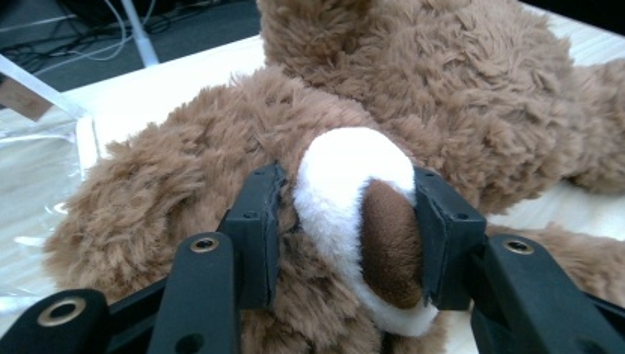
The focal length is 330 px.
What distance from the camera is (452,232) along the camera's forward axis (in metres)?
0.073

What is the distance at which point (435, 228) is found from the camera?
0.259 ft

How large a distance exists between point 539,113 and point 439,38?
56 millimetres

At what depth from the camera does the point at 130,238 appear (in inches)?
3.53

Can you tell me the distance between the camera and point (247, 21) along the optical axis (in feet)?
6.363

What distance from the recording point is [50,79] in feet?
5.040

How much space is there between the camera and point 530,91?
146 millimetres

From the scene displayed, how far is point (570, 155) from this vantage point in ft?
0.489

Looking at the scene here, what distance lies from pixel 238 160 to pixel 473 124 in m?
0.102

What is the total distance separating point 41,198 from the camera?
0.223m

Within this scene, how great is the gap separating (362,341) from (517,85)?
12.9 centimetres

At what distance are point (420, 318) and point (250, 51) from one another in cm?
33.6

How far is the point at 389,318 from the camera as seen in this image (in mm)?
88

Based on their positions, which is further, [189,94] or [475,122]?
[189,94]

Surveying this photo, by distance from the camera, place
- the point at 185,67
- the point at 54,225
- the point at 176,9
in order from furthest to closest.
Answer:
the point at 176,9, the point at 185,67, the point at 54,225

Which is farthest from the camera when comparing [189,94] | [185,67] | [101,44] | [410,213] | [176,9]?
[176,9]

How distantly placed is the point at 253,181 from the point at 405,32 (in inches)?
4.32

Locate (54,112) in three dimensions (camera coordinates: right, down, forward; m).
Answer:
(-0.228, -0.057, 0.288)

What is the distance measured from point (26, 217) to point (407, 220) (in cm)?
24.5

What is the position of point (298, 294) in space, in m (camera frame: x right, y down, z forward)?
(-0.004, 0.032, 0.089)

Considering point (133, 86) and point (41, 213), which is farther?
point (133, 86)

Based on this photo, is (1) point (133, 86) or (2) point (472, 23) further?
(1) point (133, 86)

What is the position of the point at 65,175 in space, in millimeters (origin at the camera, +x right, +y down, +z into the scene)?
(-179, -1, 237)
